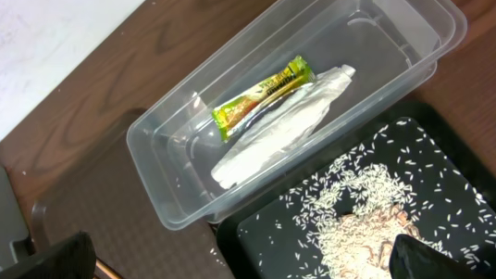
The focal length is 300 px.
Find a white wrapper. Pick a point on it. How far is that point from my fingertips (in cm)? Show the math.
Where the fingertips would meet: pixel (238, 260), depth ≈ 9.5 cm
White wrapper: pixel (288, 124), depth ≈ 34.8 cm
Ahead = object depth − fingertip depth = 34.8 − 9.5 = 25.3 cm
Right of the fingertips ≈ 5.7 cm
Down from the fingertips ≈ -6.4 cm
Straight-line distance = √(ahead² + right² + down²) = √(25.3² + 5.7² + (-6.4)²) = 26.7 cm
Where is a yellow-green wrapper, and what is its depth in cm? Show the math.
Location: (236, 112)
Edges: (218, 126), (306, 63)
Span in the image = √((306 − 218)² + (126 − 63)²) = 108 px
Actual span ≈ 13.2 cm
Distance from the camera = focal length × actual span / span in the image = 300 × 13.2 / 108 = 36.7 cm
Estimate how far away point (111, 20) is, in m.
0.483
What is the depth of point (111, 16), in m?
0.477
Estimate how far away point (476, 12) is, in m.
0.309
